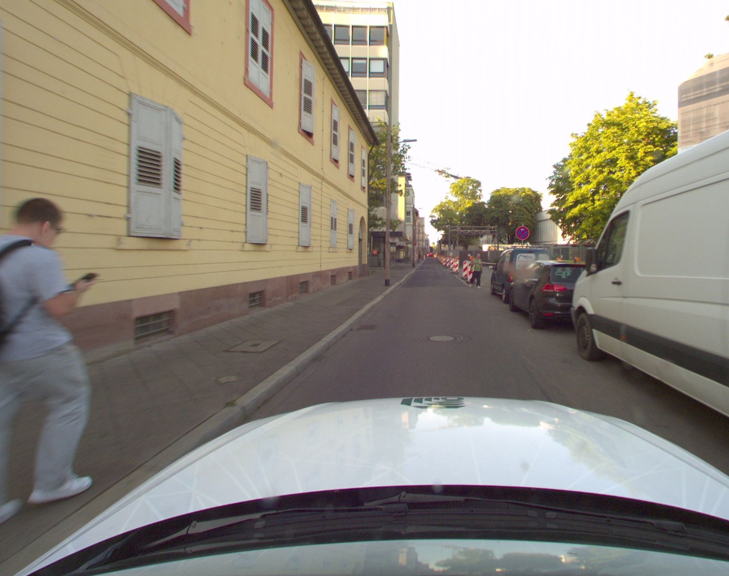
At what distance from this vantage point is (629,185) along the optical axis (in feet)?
13.4

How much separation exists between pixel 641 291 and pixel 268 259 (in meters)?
8.83

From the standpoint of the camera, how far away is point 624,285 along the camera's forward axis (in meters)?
4.02

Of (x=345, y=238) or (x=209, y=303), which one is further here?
(x=345, y=238)

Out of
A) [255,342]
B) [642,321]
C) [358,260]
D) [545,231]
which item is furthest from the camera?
[545,231]

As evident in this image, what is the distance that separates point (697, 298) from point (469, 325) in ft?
17.2

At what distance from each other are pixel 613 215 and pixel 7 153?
6.80m

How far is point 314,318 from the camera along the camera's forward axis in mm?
9123

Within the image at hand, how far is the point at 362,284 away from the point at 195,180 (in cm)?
1192

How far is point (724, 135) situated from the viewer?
2606 millimetres

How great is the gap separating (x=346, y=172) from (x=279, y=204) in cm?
853

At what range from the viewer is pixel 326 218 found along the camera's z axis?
15818mm

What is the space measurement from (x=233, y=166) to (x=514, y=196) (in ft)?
222

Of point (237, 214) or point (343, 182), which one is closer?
point (237, 214)

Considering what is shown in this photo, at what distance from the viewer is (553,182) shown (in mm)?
41093

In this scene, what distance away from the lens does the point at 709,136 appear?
111 inches

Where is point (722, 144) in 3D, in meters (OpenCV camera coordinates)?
(2.88, -1.13, 2.60)

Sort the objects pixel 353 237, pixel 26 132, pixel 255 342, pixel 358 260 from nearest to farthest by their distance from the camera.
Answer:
pixel 26 132 → pixel 255 342 → pixel 353 237 → pixel 358 260

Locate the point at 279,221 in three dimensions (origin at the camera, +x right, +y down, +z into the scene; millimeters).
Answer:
(-2330, -1891, 11284)

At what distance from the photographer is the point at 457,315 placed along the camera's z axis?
370 inches

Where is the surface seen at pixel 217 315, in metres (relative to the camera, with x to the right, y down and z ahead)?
(-2.88, 0.51, 8.43)

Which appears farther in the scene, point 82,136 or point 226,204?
point 226,204

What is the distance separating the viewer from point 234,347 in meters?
6.48
